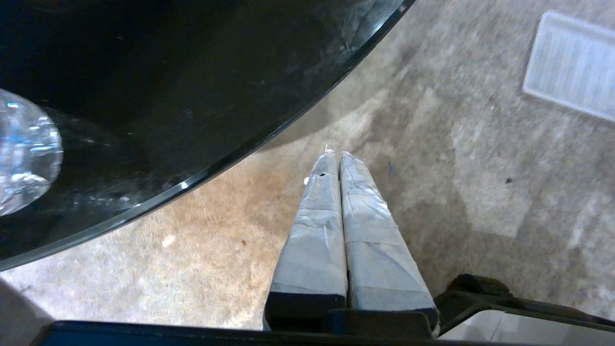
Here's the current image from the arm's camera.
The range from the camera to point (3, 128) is 0.138 m.
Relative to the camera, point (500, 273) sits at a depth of 0.629 m.
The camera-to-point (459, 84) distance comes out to 0.650 m.
